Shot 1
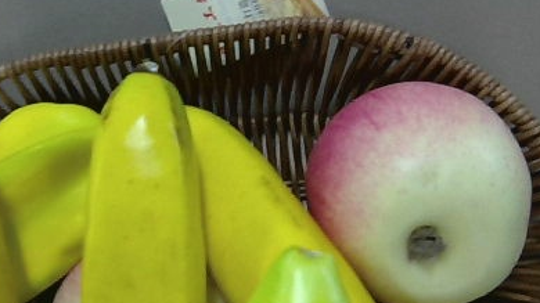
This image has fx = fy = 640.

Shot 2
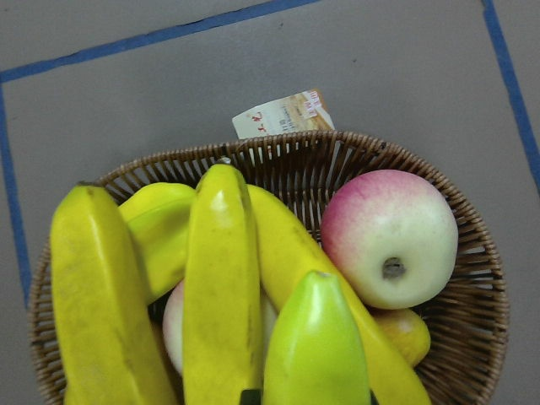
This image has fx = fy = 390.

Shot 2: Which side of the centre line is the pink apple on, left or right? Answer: right
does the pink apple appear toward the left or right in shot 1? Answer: right
